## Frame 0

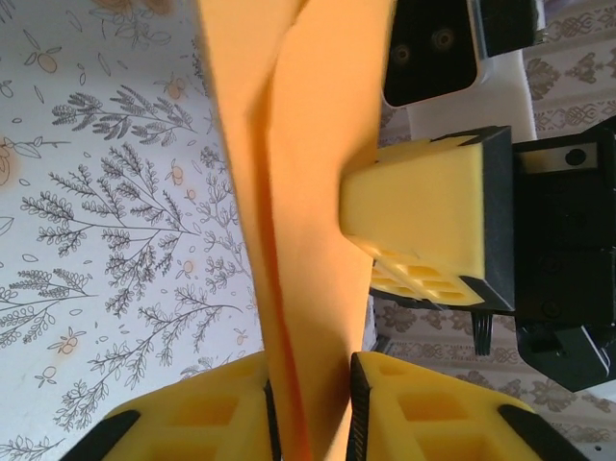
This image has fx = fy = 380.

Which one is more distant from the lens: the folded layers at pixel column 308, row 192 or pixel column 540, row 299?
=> pixel column 540, row 299
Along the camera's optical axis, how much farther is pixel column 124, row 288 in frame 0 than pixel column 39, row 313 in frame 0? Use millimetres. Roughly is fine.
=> 44
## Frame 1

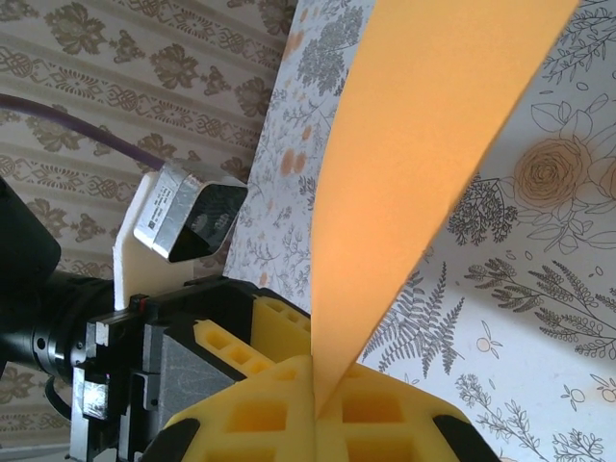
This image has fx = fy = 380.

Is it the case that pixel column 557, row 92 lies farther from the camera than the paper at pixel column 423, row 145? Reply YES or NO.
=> YES.
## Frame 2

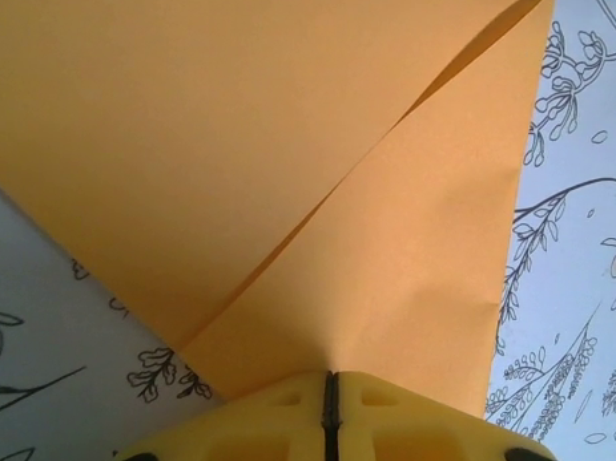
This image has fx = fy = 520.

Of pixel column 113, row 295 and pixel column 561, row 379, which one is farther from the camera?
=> pixel column 561, row 379
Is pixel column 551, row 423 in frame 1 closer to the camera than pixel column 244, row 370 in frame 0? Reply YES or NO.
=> NO.
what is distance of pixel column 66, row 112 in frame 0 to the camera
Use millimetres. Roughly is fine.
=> 201
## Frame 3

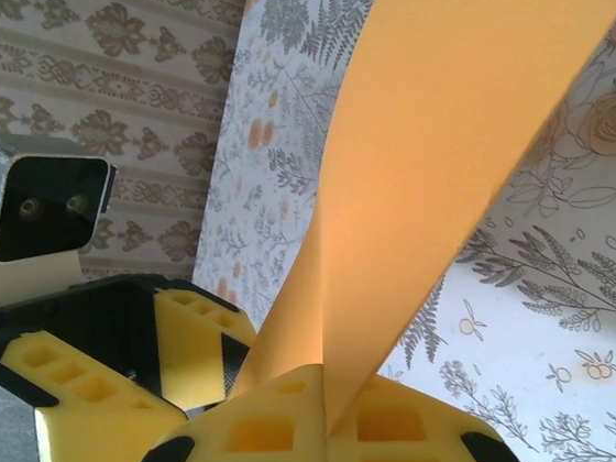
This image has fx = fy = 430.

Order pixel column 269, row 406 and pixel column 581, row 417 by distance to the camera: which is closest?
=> pixel column 269, row 406
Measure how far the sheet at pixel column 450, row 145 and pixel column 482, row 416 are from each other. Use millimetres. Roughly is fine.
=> 193
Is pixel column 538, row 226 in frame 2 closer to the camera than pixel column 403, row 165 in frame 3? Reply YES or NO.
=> NO.
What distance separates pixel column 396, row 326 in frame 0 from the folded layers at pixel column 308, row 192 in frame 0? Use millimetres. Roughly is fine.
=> 744
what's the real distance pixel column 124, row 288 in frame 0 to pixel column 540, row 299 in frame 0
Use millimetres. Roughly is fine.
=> 217
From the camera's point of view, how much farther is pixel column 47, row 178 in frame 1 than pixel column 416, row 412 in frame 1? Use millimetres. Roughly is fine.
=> 494
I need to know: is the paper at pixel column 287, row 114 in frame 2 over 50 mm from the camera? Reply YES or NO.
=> YES.
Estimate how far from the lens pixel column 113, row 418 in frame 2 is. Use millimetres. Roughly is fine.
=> 75
